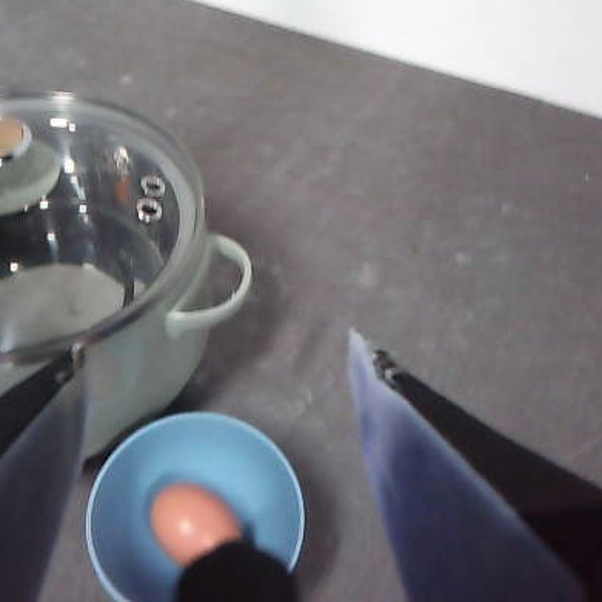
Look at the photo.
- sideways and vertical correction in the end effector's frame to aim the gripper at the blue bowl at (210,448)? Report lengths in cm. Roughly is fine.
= 1 to the left, 21 down
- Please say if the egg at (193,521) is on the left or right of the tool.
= left
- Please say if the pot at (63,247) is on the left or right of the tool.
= left
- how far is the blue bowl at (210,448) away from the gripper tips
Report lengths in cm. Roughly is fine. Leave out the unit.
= 32
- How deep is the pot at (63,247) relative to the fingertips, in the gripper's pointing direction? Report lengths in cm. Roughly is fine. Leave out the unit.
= 39
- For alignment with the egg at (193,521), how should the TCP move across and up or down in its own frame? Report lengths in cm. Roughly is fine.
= 2 to the left, 23 down
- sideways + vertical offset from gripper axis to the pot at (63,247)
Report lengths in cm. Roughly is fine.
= 12 to the left, 14 down
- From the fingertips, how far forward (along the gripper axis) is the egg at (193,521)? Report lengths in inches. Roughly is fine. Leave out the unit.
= 8
